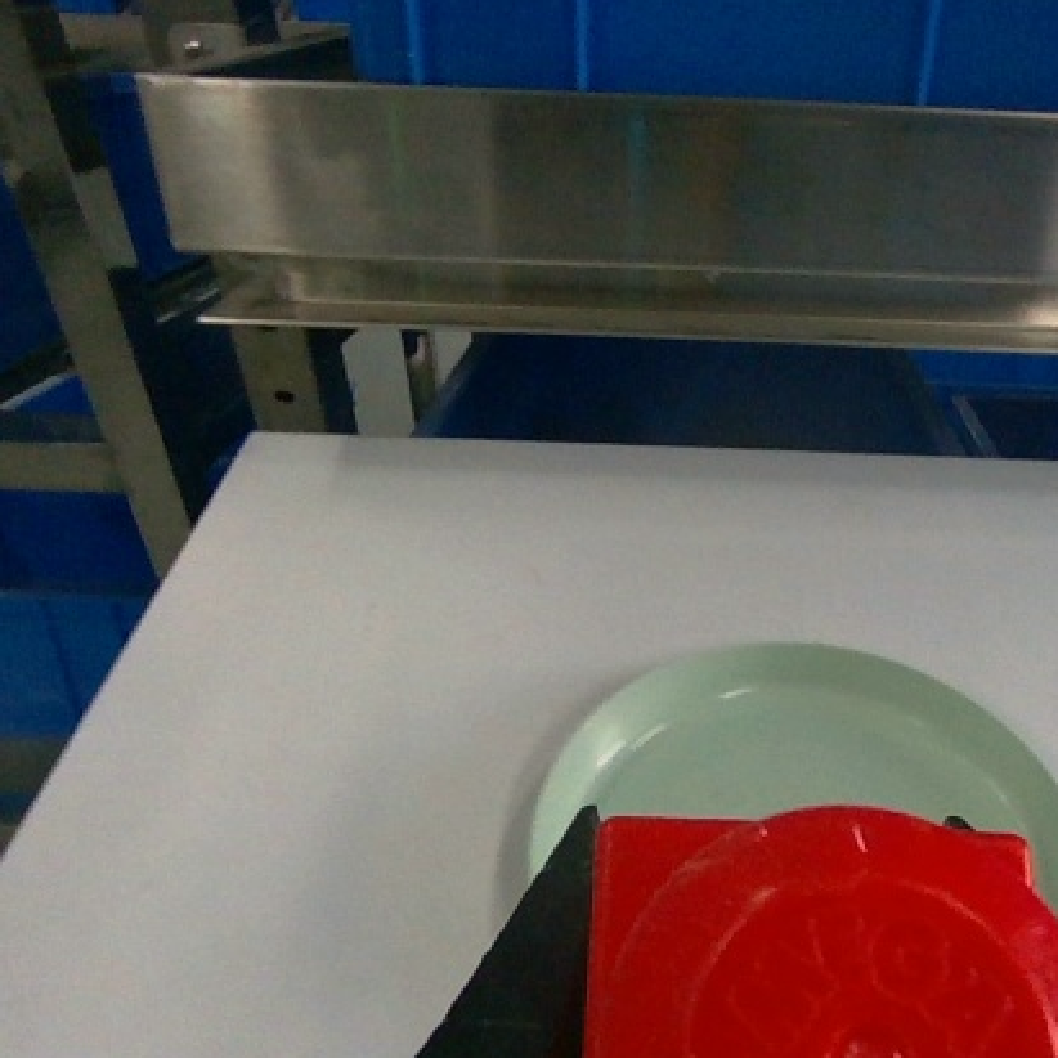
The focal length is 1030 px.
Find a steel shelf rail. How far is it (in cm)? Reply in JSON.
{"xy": [814, 214], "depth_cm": 40.2}
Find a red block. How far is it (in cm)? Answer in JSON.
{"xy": [840, 1015], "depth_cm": 6.2}
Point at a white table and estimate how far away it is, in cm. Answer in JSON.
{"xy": [346, 668], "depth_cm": 41.2}
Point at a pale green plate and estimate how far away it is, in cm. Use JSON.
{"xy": [799, 732], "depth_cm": 39.2}
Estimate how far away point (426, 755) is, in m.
0.38
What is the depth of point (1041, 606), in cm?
46.7
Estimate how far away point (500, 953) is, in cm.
7.4
